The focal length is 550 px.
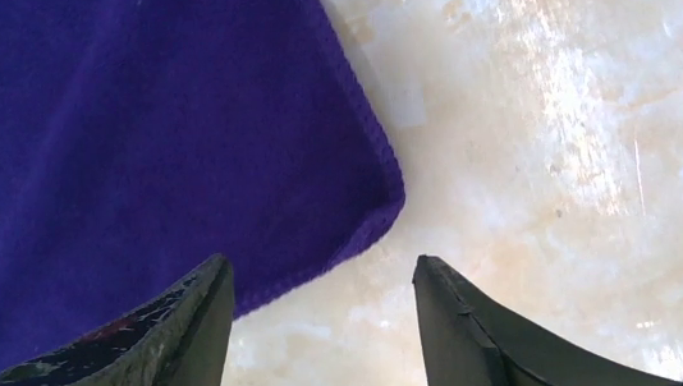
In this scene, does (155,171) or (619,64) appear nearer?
(619,64)

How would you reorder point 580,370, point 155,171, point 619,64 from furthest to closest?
1. point 155,171
2. point 619,64
3. point 580,370

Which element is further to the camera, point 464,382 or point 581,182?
point 581,182

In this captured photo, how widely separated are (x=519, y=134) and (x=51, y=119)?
152mm

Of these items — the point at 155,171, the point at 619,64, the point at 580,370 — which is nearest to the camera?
the point at 580,370

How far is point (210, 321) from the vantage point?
11.4cm

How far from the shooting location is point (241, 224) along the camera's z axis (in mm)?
188

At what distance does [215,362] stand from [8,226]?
12.3 cm

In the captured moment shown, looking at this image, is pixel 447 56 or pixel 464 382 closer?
pixel 464 382

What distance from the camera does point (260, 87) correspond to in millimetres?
173

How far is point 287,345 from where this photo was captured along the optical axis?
0.205 m

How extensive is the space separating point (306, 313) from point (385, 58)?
9.4 cm

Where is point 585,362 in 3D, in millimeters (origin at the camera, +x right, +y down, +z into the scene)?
(34, 24, 78)

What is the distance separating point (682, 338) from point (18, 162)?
0.234m

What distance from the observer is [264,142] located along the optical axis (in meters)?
0.178

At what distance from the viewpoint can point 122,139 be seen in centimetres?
18.2

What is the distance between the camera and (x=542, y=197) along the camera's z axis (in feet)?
0.573

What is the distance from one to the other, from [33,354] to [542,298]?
195 mm

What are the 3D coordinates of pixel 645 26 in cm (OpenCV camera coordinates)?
(8.6, -4.7, 15.5)

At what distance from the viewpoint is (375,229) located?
181mm

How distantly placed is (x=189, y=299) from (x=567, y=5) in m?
0.128

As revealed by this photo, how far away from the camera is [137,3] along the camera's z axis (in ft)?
0.551

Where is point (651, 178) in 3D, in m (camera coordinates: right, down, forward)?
(0.095, -0.005, 0.169)
